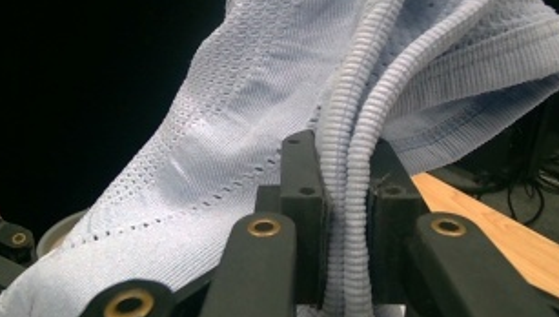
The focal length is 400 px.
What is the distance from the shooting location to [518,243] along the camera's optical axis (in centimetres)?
44.1

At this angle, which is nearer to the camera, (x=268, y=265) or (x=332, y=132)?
(x=268, y=265)

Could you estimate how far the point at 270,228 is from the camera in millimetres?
70

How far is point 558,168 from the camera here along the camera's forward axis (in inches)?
63.91

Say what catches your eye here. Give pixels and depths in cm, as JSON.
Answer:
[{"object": "ribbed hem", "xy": [350, 184], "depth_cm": 7.9}]

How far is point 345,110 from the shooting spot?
0.276 feet

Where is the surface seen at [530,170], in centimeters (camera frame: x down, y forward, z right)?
(4.6, 146.5, 96.0)

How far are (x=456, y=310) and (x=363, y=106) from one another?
0.145ft

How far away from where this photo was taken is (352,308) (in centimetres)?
8.0

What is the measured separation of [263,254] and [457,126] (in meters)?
0.084

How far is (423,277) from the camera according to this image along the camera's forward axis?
0.067 metres

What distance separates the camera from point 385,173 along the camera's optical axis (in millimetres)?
81

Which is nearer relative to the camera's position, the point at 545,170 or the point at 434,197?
the point at 434,197

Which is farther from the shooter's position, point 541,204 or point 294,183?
point 541,204

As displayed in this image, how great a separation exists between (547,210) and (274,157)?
5.439 ft

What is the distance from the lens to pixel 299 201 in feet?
0.242

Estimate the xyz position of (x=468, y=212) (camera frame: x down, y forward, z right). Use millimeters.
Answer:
(68, 491, 239)

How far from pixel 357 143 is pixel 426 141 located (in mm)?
50
